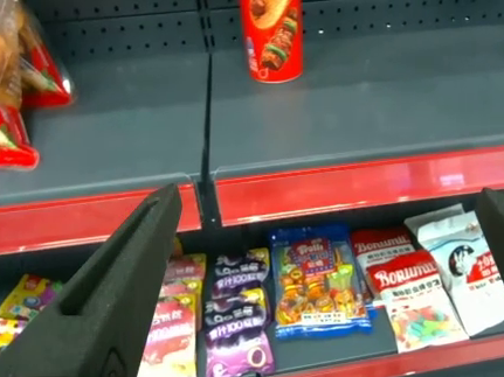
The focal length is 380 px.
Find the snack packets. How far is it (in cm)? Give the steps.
Pixel: (315, 286)
Edges: (275, 284), (360, 279)
Apparent size = √((360 − 275)² + (284 − 279)²) = 85 px
Actual size ≈ 15.4 cm
Distance from the camera = focal length × actual size / apparent size = 380 × 15.4 / 85 = 68.8 cm
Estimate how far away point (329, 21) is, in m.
0.531
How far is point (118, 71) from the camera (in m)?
0.493
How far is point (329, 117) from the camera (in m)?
0.383
